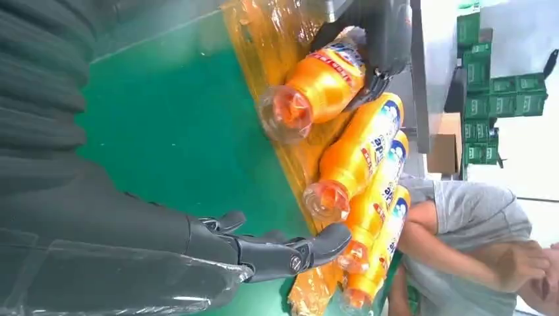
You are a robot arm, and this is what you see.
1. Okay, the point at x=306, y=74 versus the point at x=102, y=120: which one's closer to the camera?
The point at x=102, y=120.
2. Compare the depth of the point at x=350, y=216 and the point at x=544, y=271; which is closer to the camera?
The point at x=350, y=216.
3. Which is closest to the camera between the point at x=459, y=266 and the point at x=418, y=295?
The point at x=459, y=266.
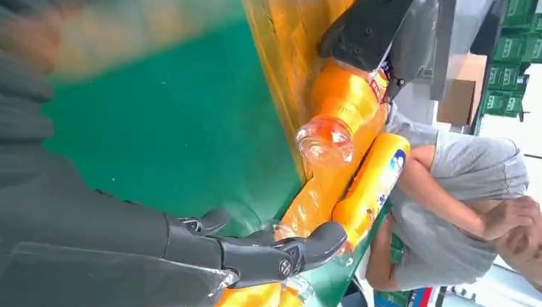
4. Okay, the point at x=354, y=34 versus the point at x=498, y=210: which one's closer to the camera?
The point at x=354, y=34.
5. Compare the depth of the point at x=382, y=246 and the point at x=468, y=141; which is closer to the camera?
The point at x=468, y=141.
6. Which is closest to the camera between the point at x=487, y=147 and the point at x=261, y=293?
The point at x=261, y=293.
